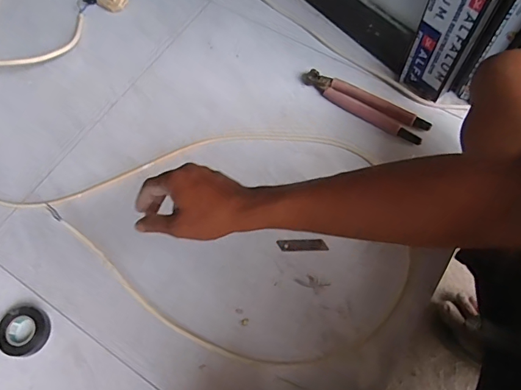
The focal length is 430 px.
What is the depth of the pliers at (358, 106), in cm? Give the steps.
Edges: (302, 79), (421, 139)
Real span parallel to the image plane ≈ 22.3 cm
Apparent span = √((421 - 302)² + (139 - 79)²) = 133 px
Depth = focal length × real span / apparent span = 430 × 22.3 / 133 = 72.1 cm
